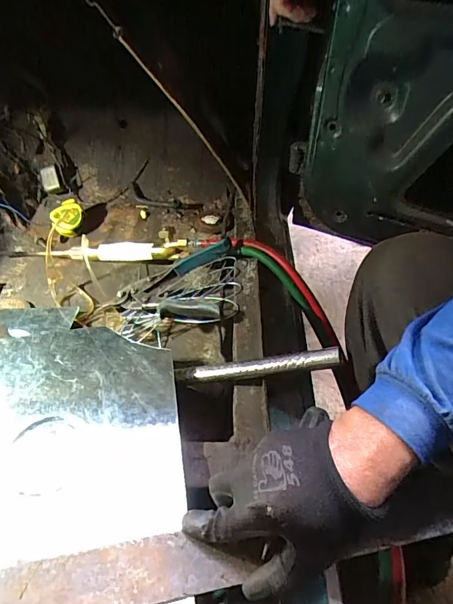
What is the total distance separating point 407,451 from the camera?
314 millimetres

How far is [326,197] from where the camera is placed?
2.081ft

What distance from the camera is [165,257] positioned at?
0.73 metres

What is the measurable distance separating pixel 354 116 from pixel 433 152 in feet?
0.35

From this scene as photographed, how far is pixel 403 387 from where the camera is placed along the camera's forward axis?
333 millimetres

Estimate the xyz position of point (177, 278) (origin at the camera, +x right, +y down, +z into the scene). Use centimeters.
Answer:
(-7.8, -3.8, 66.7)

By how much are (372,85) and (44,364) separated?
520 millimetres

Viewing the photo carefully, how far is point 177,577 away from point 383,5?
0.58 metres

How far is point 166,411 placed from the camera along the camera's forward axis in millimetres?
457

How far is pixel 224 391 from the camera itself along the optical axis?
1.815 ft

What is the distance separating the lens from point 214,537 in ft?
1.12

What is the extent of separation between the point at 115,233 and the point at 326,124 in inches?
18.49

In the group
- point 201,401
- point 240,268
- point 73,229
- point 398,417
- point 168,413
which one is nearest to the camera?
point 398,417

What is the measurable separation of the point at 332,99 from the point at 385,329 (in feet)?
0.98

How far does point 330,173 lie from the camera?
61.4 cm

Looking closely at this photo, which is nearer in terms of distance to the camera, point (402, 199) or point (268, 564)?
point (268, 564)

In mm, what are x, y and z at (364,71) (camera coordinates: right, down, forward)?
(164, -274, 499)

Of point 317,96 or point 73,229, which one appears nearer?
point 317,96

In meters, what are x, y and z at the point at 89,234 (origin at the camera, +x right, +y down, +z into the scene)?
(-0.272, -0.134, 0.835)

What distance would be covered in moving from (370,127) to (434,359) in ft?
1.14

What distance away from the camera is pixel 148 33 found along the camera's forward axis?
63.5 cm

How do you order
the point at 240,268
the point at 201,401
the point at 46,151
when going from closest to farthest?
the point at 201,401, the point at 240,268, the point at 46,151
